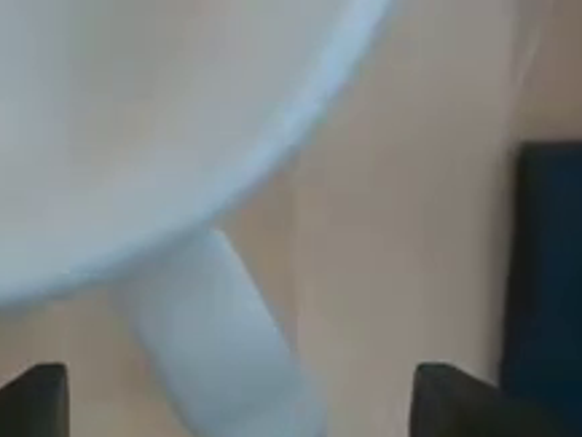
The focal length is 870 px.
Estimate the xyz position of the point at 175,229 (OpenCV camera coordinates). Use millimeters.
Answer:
(-10, 1, 73)

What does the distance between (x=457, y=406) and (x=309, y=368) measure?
81 millimetres

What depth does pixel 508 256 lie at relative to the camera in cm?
18.3

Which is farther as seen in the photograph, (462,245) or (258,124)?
(462,245)

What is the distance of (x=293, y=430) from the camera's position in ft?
0.31

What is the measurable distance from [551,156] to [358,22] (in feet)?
0.37

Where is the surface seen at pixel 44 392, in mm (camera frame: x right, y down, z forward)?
(-27, 19, 92)

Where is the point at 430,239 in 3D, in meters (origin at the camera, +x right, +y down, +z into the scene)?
(0.027, 0.004, 0.178)

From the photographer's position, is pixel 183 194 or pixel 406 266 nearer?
pixel 183 194

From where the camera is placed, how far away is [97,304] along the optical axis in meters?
0.16

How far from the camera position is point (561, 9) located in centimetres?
17.8

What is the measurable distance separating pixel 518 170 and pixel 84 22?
0.09m

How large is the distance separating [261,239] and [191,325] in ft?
0.26

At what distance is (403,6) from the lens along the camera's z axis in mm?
169

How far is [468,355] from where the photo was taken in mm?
184

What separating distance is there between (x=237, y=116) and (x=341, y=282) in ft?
0.31

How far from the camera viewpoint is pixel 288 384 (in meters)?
0.09

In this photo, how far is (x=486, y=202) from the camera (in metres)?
0.18

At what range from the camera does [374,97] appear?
17.0 cm
